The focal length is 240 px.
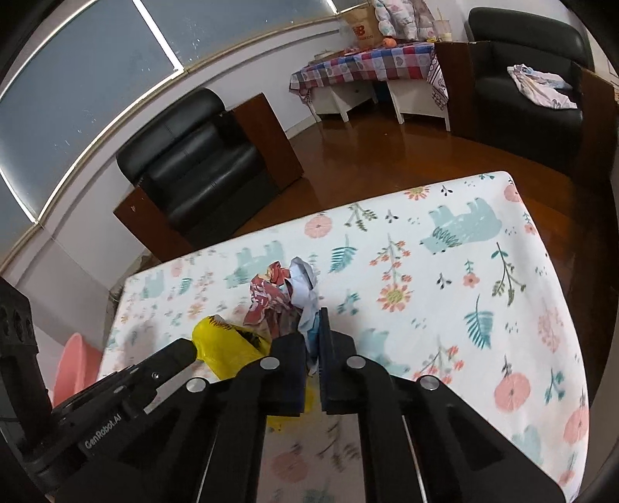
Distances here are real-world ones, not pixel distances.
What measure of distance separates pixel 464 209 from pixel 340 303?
115mm

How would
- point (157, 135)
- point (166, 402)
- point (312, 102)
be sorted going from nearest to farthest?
1. point (166, 402)
2. point (157, 135)
3. point (312, 102)

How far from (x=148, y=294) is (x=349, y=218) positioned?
0.277m

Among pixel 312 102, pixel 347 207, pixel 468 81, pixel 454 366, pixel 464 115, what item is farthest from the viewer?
pixel 312 102

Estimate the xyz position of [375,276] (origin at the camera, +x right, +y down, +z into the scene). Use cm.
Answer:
(4.3, 1.4, 15.5)

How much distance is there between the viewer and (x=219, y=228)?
3.752 ft

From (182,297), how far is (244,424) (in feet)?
0.721

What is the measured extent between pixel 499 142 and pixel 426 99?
1.615ft

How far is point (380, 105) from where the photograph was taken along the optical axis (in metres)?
1.688

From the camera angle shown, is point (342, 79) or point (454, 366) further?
point (342, 79)

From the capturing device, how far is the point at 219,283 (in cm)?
21.8

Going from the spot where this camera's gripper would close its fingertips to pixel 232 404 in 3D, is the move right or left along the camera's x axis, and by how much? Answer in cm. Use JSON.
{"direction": "left", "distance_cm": 2.4}

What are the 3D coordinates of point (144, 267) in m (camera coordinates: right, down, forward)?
(-1.336, 0.096, 1.574)

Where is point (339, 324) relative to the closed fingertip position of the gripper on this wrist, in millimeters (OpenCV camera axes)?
(17, 7, 16)

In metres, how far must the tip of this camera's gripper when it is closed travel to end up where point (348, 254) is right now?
0.063

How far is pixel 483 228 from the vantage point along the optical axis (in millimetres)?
135

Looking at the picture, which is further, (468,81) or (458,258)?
(468,81)

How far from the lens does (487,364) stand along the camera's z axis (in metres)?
0.090

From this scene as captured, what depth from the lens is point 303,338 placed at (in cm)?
9.7

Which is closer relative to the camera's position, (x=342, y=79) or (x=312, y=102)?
(x=342, y=79)

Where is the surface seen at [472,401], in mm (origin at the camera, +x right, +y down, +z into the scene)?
(82, 74, 83)

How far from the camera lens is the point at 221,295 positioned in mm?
208

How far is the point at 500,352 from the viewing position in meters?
0.090

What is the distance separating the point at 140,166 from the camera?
1.145 m

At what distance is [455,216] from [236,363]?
6.89 inches

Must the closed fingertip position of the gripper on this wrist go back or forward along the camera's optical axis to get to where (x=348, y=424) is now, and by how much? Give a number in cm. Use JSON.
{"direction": "back", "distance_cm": 2.6}

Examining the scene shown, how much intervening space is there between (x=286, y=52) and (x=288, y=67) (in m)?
0.155
